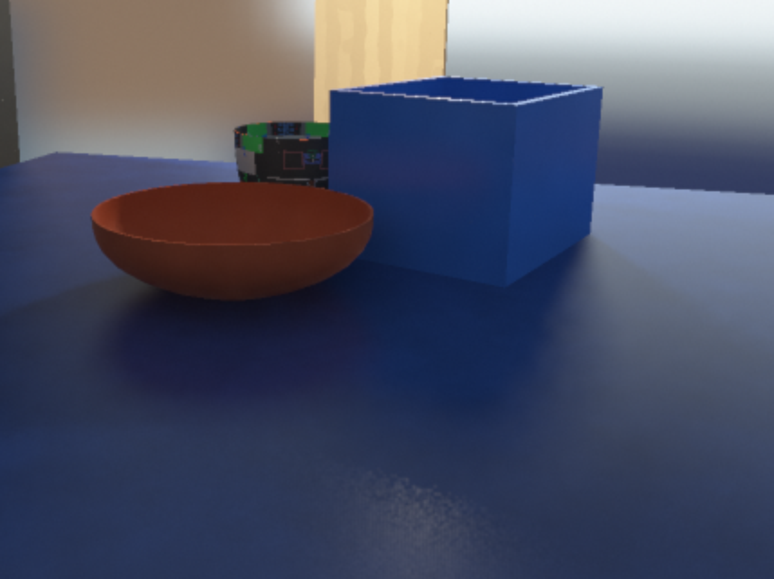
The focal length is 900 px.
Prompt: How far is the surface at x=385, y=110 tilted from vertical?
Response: About 0°

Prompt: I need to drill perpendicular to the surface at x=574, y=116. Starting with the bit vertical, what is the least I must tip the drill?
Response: About 90°

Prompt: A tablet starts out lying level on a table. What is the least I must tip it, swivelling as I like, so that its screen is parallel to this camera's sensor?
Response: About 72°

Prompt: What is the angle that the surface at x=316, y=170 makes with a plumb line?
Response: About 6°

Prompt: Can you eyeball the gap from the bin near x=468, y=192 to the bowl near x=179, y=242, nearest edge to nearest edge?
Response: About 0.010 m

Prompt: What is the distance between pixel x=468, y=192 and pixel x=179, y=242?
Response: About 0.237 m

